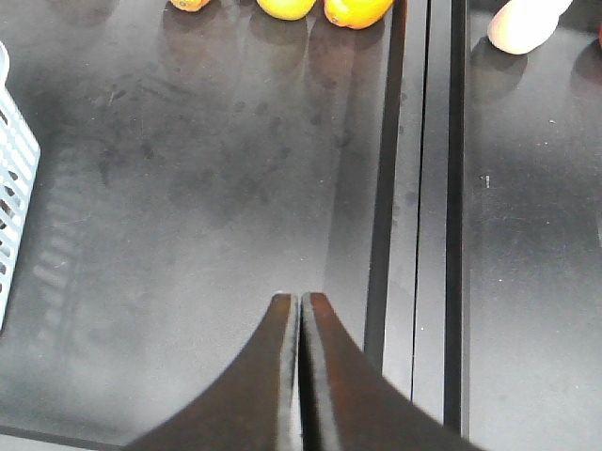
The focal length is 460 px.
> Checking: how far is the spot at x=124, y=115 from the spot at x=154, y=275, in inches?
8
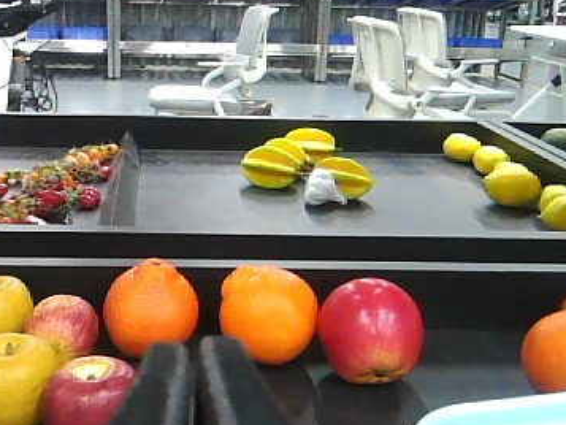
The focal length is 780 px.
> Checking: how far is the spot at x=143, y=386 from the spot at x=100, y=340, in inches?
27
